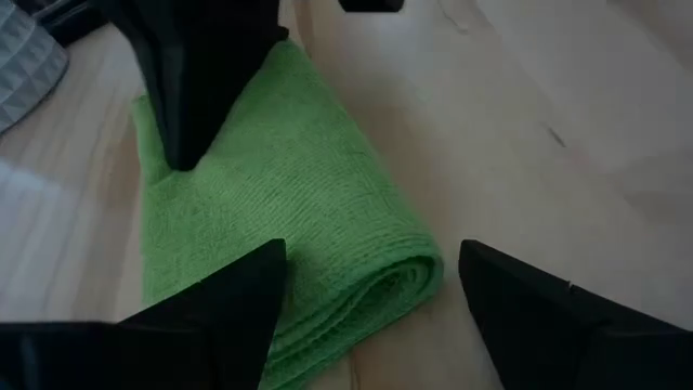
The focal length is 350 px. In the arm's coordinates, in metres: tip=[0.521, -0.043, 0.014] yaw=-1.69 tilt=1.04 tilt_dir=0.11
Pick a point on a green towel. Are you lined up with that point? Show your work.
Green towel: pixel (287, 182)
Where the gripper would land, going straight down: (381, 259)
Gap right in the image ~ -0.029 m
Gap up in the image ~ 0.030 m
Image right, in the arm's axes = (cos(yaw), sin(yaw)) = (cos(-1.69), sin(-1.69)) = (-0.119, -0.993)
Image up, in the arm's axes = (-sin(yaw), cos(yaw)) = (0.993, -0.119)
Move = gap right * image right + gap up * image up = -0.029 * (-0.119, -0.993) + 0.030 * (0.993, -0.119) = (0.033, 0.025) m
Target = tip + move = (0.521, -0.043) + (0.033, 0.025) = (0.554, -0.018) m
Length of the move = sqrt(0.033**2 + 0.025**2) = 0.041 m
Lined up (within 0.02 m)? 0.041 >= 0.02, so no
